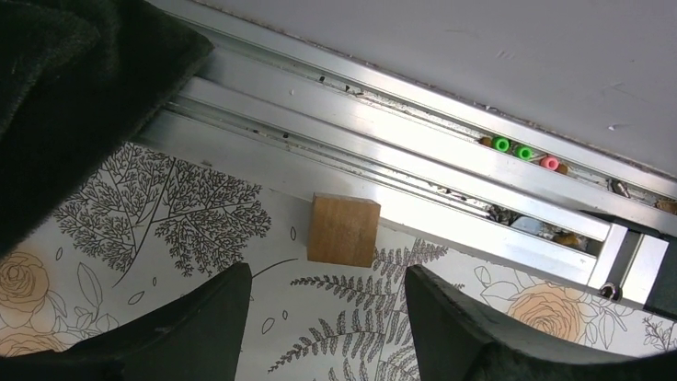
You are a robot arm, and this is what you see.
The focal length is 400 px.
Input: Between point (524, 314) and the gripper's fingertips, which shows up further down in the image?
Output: Point (524, 314) is further down in the image.
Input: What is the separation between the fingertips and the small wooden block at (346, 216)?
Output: My estimate: 2.3 cm.
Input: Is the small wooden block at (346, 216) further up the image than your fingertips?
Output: Yes.
